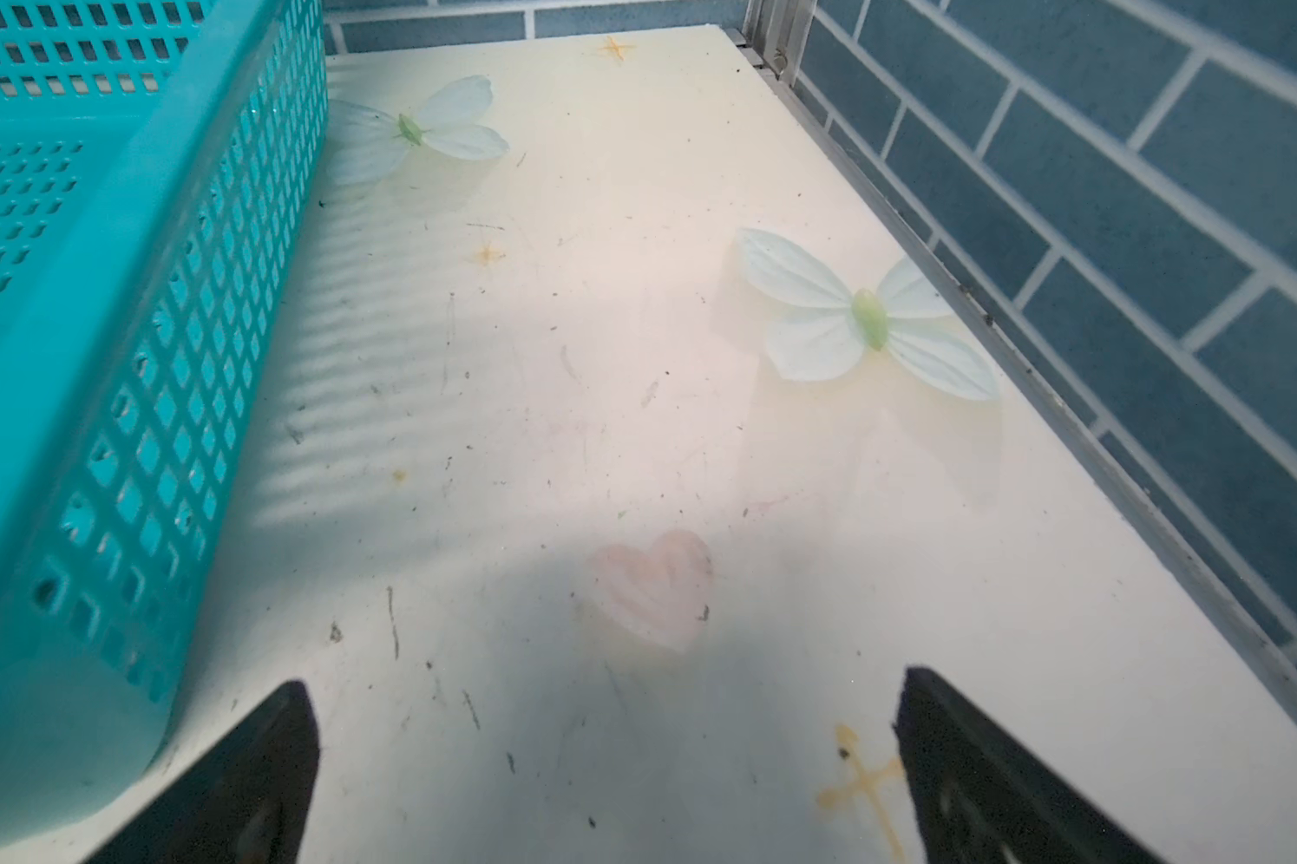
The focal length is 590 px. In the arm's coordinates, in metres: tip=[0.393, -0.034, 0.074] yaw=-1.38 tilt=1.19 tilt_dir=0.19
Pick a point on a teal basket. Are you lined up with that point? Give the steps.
Teal basket: pixel (42, 94)
Spot straight below the gripper: (588, 773)
Gap right in the picture ≈ -0.281 m
Gap up in the picture ≈ 0.262 m
Picture right, in the arm's axes = (cos(yaw), sin(yaw)) = (cos(-1.38), sin(-1.38)) = (0.190, -0.982)
Picture up, in the arm's axes = (-sin(yaw), cos(yaw)) = (0.982, 0.190)
Move = gap right · picture right + gap up · picture up = -0.281 · (0.190, -0.982) + 0.262 · (0.982, 0.190) = (0.204, 0.326) m
New position = tip + move = (0.393, -0.034) + (0.204, 0.326) = (0.597, 0.292) m
Distance to move = √(0.204² + 0.326²) = 0.385 m
Lined up (within 0.02 m)? 0.385 ≥ 0.02, so no
